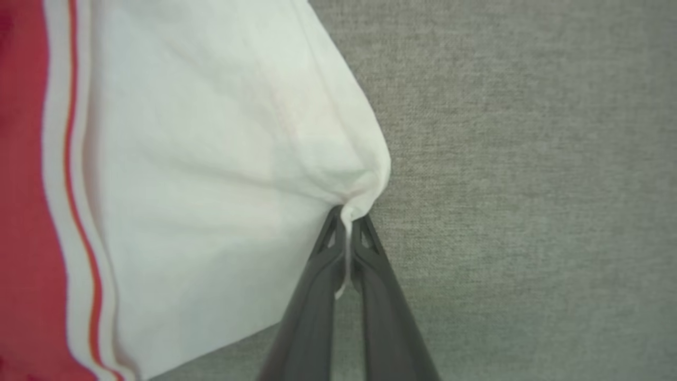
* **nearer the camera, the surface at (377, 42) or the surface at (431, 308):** surface at (377, 42)
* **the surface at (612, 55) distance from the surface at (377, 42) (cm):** 8.6
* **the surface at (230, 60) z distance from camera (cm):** 8.6
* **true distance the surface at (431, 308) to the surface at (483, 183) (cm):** 5.3
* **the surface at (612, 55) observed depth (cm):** 8.7
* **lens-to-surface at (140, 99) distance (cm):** 8.8
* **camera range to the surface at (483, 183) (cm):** 9.4
